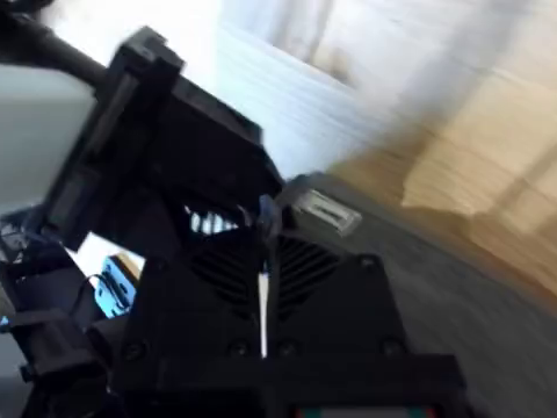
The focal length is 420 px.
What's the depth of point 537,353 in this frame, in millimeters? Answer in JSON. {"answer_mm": 194}
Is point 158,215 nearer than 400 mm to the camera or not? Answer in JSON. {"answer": true}
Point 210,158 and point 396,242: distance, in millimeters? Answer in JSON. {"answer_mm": 117}
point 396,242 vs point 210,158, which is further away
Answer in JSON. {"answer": "point 396,242"}
